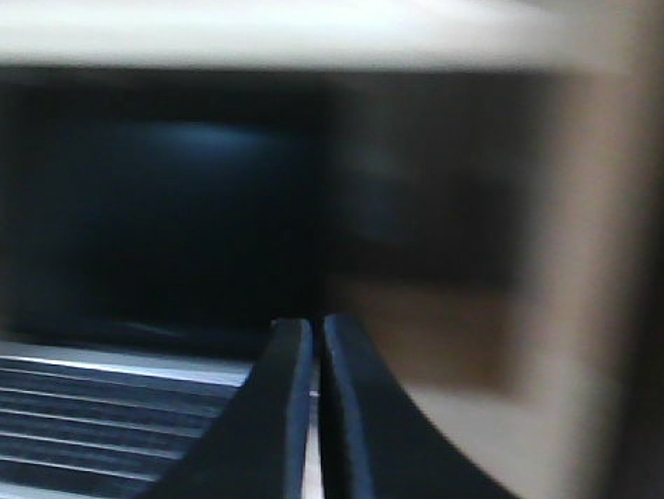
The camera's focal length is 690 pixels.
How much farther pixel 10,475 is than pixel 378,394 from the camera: 37.1 cm.
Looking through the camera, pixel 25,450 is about 47.7 cm away.
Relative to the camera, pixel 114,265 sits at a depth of 55.6 cm.
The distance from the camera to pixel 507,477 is 42.0 cm.
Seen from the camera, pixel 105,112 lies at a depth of 52.6 cm.
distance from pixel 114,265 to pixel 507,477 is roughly 33.0 cm
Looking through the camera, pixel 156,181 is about 53.6 cm away.
